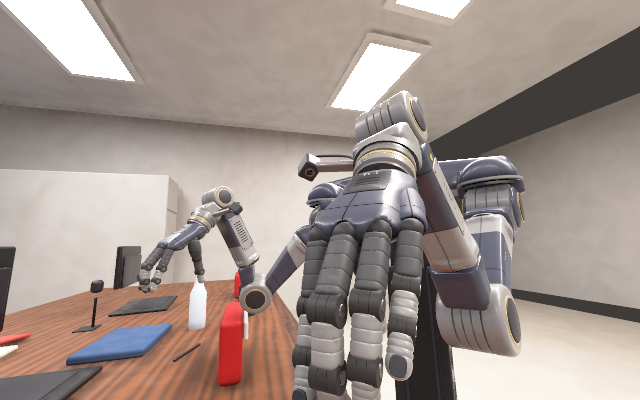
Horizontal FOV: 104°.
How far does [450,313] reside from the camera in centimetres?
35.7

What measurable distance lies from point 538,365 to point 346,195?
10.297 ft

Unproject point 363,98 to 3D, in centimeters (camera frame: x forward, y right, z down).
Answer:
(356.8, 61.3, -143.0)

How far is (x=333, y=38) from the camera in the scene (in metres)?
2.593

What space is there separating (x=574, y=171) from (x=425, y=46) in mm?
4102

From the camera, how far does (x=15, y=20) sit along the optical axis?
7.293 ft

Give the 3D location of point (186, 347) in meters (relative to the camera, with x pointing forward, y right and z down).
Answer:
(0.925, -0.488, 0.539)

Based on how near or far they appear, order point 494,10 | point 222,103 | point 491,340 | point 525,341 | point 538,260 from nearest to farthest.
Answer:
point 491,340 → point 494,10 → point 525,341 → point 222,103 → point 538,260

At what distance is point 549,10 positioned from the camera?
7.714 feet

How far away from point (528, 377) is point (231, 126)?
4841mm

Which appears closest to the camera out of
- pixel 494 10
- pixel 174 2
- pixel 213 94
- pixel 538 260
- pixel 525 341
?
pixel 174 2

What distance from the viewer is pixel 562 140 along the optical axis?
186.74 inches

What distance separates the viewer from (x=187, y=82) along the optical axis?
10.536ft

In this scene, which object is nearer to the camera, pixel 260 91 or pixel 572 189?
pixel 260 91

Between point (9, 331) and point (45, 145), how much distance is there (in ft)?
12.278

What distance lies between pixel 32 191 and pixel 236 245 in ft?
12.934

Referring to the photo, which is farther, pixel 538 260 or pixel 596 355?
pixel 538 260

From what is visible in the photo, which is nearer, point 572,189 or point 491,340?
point 491,340

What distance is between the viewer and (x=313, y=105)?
3.842 metres

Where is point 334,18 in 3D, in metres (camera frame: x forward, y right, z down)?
(2.362, 0.135, -1.693)

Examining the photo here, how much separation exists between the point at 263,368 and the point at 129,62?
3.425 m

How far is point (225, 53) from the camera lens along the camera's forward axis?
274.8 centimetres

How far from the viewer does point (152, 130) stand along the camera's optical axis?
13.293 ft
